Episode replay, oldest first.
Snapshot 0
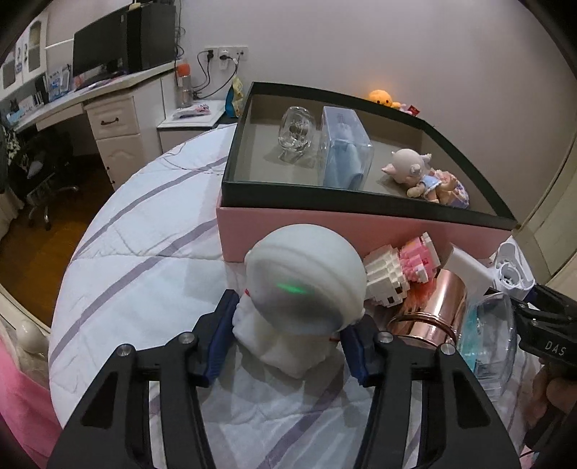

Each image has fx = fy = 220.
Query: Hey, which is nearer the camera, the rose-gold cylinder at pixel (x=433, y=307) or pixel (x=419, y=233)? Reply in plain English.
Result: The rose-gold cylinder at pixel (x=433, y=307), it seems.
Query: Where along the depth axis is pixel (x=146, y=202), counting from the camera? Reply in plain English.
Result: Roughly 15.8cm.
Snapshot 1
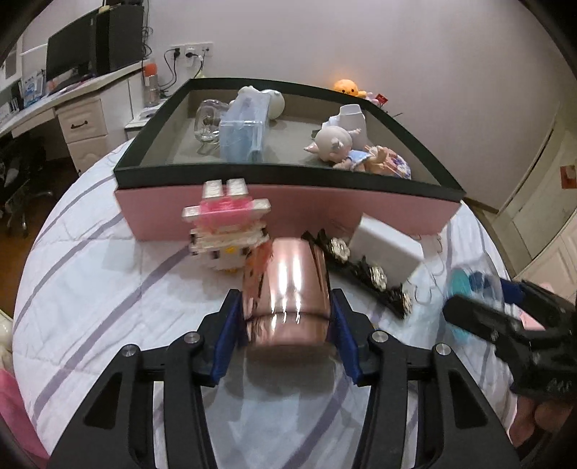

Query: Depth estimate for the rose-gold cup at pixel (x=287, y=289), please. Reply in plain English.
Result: It's about 9.2cm away.
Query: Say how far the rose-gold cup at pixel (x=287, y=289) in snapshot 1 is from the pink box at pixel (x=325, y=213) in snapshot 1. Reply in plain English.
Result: The distance is about 7.0cm.
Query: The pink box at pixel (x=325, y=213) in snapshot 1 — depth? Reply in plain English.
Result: 14.5cm, roughly.
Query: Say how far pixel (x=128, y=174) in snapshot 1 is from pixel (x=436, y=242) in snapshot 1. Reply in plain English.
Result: Somewhere around 26.5cm.
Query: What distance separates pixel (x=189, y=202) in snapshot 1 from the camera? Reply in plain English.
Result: Looks like 12.2cm.
